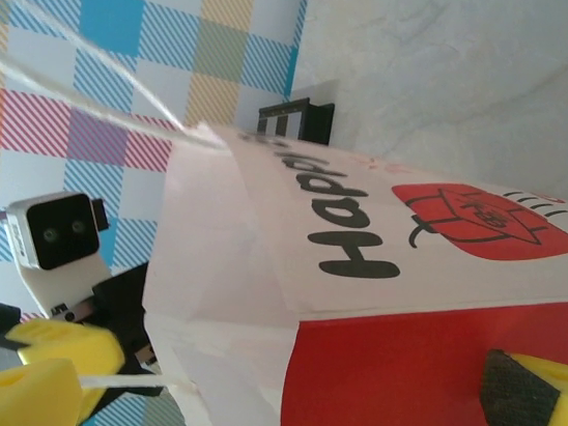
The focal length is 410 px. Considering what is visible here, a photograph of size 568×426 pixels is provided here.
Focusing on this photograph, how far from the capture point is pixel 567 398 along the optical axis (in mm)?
70

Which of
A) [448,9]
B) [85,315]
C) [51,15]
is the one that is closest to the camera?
[85,315]

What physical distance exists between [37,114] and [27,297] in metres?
0.294

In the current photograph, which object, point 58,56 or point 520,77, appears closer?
point 520,77

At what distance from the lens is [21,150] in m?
0.601

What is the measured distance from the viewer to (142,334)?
268 millimetres

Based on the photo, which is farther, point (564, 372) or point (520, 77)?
point (520, 77)

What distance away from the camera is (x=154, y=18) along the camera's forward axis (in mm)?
644

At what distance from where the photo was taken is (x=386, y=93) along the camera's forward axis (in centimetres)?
47.8

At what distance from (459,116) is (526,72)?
0.065 meters

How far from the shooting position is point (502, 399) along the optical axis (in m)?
0.089

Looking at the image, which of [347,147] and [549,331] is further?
[347,147]

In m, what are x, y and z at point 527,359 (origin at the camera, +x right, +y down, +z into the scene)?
(0.053, 0.032, 0.089)

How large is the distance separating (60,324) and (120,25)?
570mm

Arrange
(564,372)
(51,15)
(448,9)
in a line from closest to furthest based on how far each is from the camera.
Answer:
(564,372), (448,9), (51,15)

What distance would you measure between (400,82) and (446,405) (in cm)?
41.6

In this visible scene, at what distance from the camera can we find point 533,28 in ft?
1.063

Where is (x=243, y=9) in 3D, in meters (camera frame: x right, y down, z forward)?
(-0.070, -0.347, 0.702)

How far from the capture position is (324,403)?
0.270ft

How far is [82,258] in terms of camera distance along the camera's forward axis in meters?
0.260

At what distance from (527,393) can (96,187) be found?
0.676 m

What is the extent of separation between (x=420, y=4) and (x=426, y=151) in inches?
6.49

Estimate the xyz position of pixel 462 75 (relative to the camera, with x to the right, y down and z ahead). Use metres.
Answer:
(0.165, -0.127, 0.380)
